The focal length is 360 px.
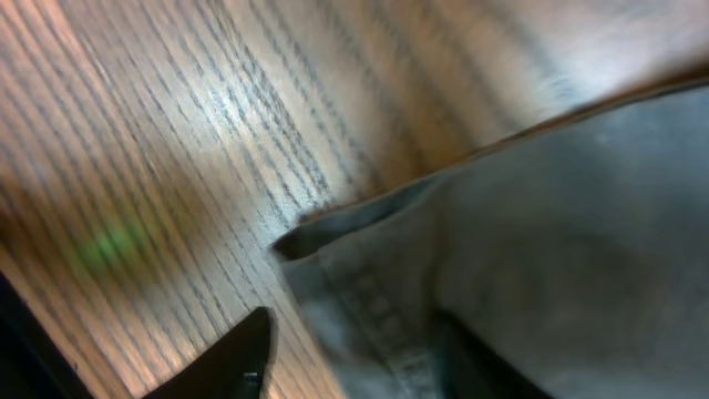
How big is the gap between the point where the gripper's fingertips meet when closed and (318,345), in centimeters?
1.9

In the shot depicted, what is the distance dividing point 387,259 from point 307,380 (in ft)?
0.182

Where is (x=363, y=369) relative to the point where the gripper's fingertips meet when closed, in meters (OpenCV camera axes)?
(0.003, 0.016, 0.010)

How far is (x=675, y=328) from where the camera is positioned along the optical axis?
0.082 meters

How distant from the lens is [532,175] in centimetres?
7.7

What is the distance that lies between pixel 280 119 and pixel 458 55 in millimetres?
43

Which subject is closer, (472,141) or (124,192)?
(472,141)

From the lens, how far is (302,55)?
0.081m

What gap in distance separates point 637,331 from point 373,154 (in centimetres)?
7.5

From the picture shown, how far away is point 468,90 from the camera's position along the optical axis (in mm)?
77

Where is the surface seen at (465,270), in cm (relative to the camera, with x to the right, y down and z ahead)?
(2.7, 1.7, 8.8)

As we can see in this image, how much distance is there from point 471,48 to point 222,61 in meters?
0.057

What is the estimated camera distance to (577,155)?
0.243 ft

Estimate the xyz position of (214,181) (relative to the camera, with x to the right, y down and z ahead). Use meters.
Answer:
(-0.038, -0.005, 0.097)

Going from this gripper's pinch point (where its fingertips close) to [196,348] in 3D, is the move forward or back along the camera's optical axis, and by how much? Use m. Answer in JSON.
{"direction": "forward", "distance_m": 0.027}

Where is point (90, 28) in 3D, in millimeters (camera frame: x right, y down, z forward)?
(-67, -43, 90)

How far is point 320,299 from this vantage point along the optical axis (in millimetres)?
100

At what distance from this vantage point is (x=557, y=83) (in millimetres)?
73

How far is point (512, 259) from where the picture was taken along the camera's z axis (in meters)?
0.085

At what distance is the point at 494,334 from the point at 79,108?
127mm

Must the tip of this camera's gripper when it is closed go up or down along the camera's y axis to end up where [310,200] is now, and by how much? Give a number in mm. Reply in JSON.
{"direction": "up", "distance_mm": 34}

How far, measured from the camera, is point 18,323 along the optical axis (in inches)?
5.27

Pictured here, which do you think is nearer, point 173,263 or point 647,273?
point 647,273

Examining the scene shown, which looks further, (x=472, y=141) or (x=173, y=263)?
(x=173, y=263)

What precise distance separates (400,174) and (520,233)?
31 millimetres
